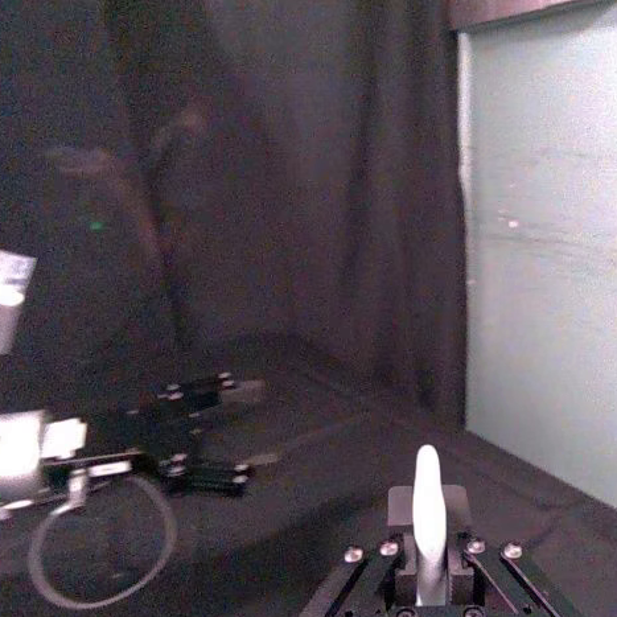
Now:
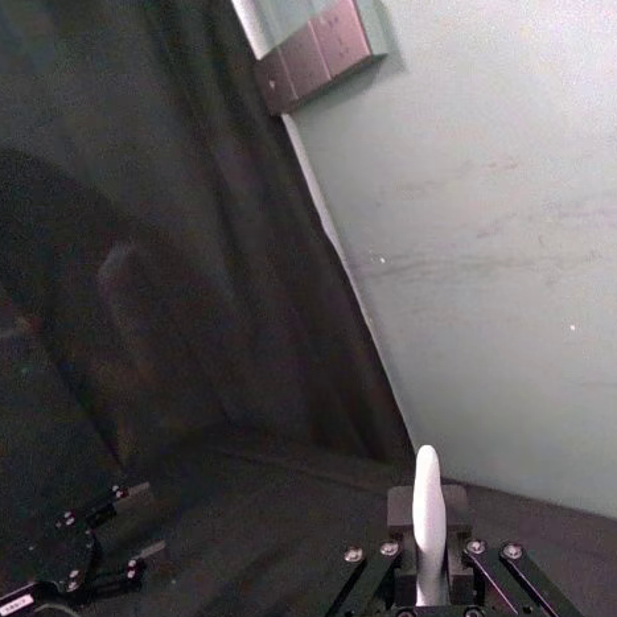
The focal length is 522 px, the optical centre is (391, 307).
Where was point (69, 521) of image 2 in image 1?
[174, 395]
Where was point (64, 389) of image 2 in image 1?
[152, 249]
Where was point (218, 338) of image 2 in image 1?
[315, 249]
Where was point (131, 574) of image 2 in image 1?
[240, 479]
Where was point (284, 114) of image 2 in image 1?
[464, 33]
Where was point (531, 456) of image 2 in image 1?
[598, 476]
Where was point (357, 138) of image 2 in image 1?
[540, 84]
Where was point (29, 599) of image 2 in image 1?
[124, 467]
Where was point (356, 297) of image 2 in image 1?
[465, 254]
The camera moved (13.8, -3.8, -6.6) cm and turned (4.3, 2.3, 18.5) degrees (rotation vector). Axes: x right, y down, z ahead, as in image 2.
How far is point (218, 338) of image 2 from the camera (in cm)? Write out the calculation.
Match in image 1: (315, 249)
Lens distortion: small
Corrected for the turn = (315, 249) rotated by (-4.3, -2.3, -18.5) degrees = (286, 318)
Disparity in x = 286 - 218 = 68 px
Pixels from centre = 286 - 391 = -105 px
Depth = (focal length * move right - pixels from centre * move ahead) / disparity = (522 * 13.8 - (-105) * (-6.6)) / 68 = (7203.6 - 693) / 68 = 6510.6 / 68 = 95.7 cm
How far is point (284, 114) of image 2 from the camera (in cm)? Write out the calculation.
Match in image 1: (464, 33)
Lens distortion: small
Corrected for the turn = (464, 33) rotated by (-4.3, -2.3, -18.5) degrees = (360, 76)
Disparity in x = 360 - 284 = 76 px
Pixels from centre = 360 - 391 = -31 px
Depth = (focal length * move right - pixels from centre * move ahead) / disparity = (522 * 13.8 - (-31) * (-6.6)) / 76 = (7203.6 - 204.6) / 76 = 6999 / 76 = 92.1 cm
